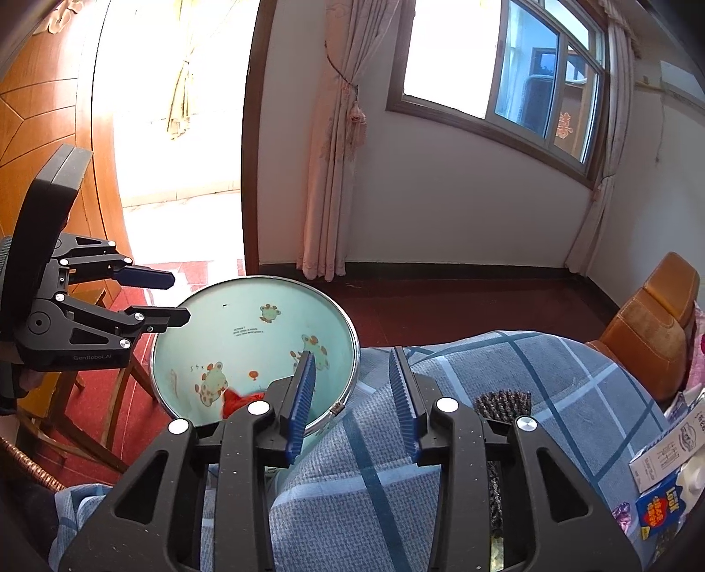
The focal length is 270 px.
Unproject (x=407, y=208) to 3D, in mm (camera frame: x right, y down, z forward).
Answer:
(282, -382, 1246)

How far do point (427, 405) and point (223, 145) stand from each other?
2.729 meters

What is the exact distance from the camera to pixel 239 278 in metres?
0.328

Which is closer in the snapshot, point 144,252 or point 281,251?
point 281,251

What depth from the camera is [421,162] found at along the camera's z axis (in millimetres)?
1113

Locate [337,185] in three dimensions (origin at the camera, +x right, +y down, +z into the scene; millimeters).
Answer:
(-42, -383, 961)

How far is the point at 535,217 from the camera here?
1450 millimetres

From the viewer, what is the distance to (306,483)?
14.3 centimetres

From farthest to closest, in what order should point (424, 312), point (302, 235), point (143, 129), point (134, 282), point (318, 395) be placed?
point (143, 129), point (424, 312), point (302, 235), point (318, 395), point (134, 282)

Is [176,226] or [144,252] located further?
[176,226]

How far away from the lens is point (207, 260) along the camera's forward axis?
1.533m

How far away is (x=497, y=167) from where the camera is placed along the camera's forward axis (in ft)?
3.918

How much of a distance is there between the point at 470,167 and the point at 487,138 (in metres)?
0.192

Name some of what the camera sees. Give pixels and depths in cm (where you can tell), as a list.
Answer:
- dark woven mat (502, 400): 18.1 cm
- milk carton (665, 444)
- wooden chair (46, 394)
- blue snack pack (661, 506)

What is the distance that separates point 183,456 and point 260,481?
0.073 ft

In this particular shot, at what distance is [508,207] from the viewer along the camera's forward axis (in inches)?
53.75

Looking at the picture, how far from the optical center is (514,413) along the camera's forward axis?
0.548ft

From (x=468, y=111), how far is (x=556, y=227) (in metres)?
1.152
